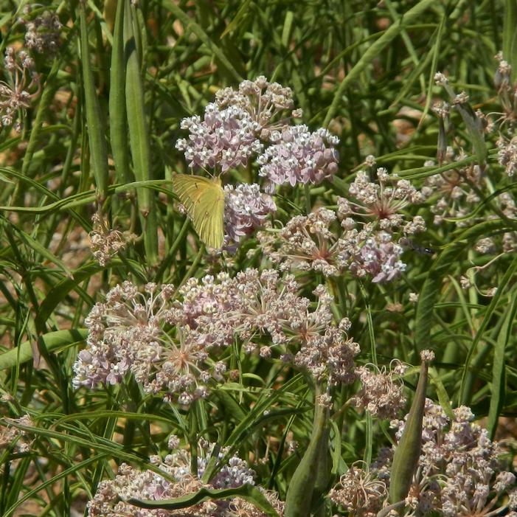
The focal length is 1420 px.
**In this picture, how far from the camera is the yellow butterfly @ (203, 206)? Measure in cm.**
It's 47.4 centimeters away.

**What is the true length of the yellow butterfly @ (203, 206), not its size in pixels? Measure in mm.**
It comes to about 26 millimeters.

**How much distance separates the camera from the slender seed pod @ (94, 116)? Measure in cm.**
51.3 centimeters, roughly.

